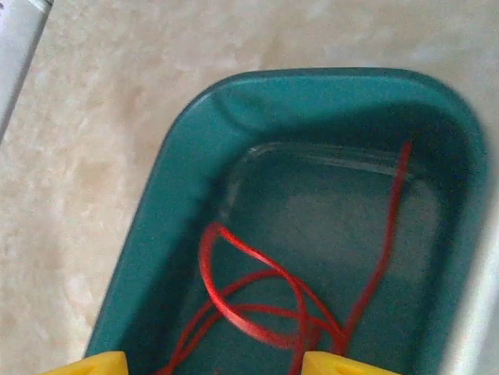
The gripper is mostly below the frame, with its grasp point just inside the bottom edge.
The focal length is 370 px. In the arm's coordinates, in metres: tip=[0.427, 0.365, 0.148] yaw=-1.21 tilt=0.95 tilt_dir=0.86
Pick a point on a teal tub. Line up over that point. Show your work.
Teal tub: at (166, 217)
Going straight down, the gripper lands at: (349, 366)
Offset right in the image ≈ -0.088 m
Offset up in the image ≈ 0.088 m
Image right, in the arm's axes = (cos(yaw), sin(yaw)) = (cos(-1.21), sin(-1.21)) = (0.353, -0.936)
Image up, in the arm's axes = (-sin(yaw), cos(yaw)) = (0.936, 0.353)
Move = offset right × image right + offset up × image up = -0.088 × (0.353, -0.936) + 0.088 × (0.936, 0.353) = (0.051, 0.113) m
Target = tip + move = (0.427, 0.365) + (0.051, 0.113) = (0.478, 0.478) m
Length of the move = √(0.051² + 0.113²) = 0.124 m
Already lined up (within 0.02 m)? 0.124 ≥ 0.02, so no
